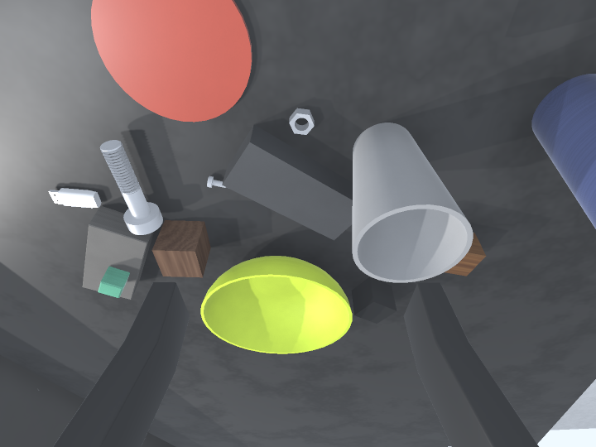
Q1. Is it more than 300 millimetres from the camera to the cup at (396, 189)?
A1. no

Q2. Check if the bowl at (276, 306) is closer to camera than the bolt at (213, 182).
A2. no

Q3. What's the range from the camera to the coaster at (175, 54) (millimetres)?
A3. 220 millimetres

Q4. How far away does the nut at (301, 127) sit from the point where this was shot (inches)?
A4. 10.0 inches

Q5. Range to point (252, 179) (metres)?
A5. 0.262 metres

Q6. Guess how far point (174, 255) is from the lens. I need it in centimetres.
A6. 30.8 centimetres

